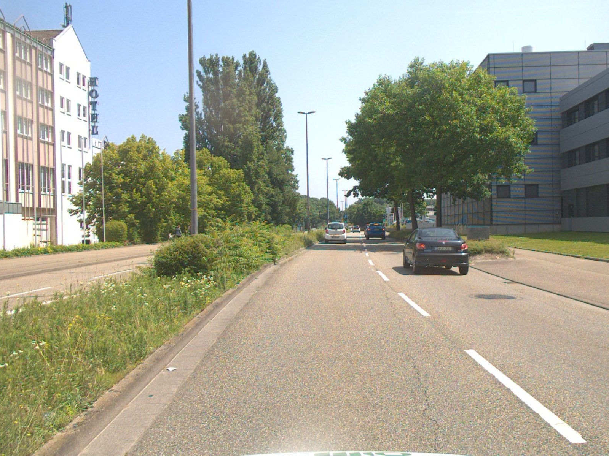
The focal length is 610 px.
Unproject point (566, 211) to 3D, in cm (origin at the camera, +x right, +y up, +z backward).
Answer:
(2233, 135, -5146)

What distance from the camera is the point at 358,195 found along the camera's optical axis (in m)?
77.2

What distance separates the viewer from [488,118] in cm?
3462

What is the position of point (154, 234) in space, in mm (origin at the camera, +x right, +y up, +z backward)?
(-13069, -540, -54307)

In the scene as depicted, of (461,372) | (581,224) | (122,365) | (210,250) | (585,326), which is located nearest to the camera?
(122,365)

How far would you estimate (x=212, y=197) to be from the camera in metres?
71.1

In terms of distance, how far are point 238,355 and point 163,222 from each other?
5092 cm

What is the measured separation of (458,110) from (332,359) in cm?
3411

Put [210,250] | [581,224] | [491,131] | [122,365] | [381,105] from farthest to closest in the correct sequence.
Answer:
[581,224]
[381,105]
[491,131]
[210,250]
[122,365]

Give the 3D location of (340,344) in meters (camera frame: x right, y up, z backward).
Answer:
(0.46, -1.42, -7.87)

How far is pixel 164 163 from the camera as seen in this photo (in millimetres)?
51983

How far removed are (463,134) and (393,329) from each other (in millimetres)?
26693

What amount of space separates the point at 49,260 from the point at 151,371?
26.6 meters

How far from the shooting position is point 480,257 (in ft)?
76.6

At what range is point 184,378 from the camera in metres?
6.34

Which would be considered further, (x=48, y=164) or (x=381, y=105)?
(x=48, y=164)

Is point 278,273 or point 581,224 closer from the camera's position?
point 278,273

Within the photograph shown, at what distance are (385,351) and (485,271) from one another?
13129mm

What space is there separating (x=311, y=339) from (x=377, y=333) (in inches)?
39.6

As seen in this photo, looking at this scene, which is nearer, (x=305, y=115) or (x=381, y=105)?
(x=381, y=105)

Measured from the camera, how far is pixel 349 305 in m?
11.7

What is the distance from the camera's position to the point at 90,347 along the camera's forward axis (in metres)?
6.12

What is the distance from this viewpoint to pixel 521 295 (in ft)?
43.5
